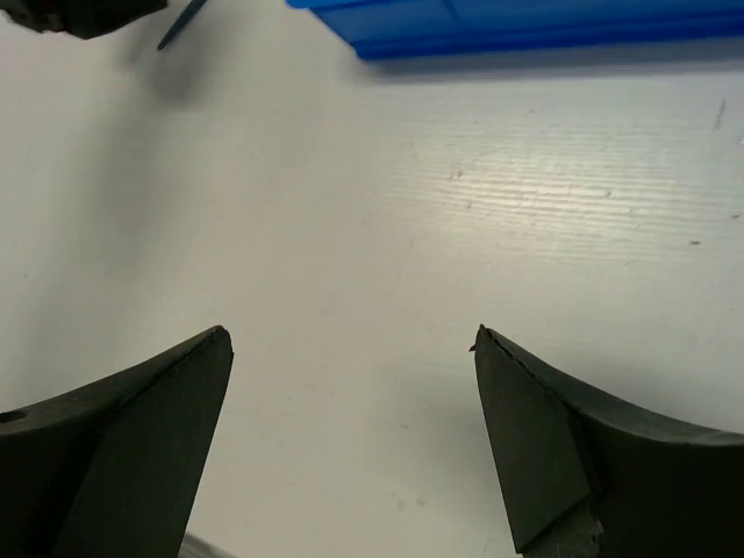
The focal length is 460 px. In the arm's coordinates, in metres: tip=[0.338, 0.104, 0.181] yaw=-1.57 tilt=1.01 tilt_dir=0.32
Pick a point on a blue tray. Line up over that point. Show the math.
Blue tray: pixel (380, 28)
Where the gripper would land: (479, 321)
Error right in the picture ≈ -0.049 m
Error up in the picture ≈ 0.184 m
Picture right, in the arm's axes = (cos(yaw), sin(yaw)) = (cos(-1.57), sin(-1.57)) = (0.001, -1.000)
Picture up, in the arm's axes = (-sin(yaw), cos(yaw)) = (1.000, 0.001)
Move = error right × picture right + error up × picture up = -0.049 × (0.001, -1.000) + 0.184 × (1.000, 0.001) = (0.184, 0.049) m
Target = tip + move = (0.338, 0.104) + (0.184, 0.049) = (0.522, 0.153) m
Distance to move = √(0.184² + 0.049²) = 0.190 m
Lined up before the move (within 0.02 m)? 0.190 ≥ 0.02, so no
